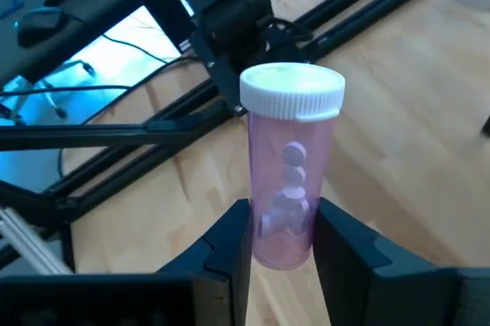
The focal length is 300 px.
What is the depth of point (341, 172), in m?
0.34
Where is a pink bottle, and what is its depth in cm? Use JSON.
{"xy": [290, 92], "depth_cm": 7.3}
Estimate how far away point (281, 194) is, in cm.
9.0
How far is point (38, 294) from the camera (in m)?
0.04
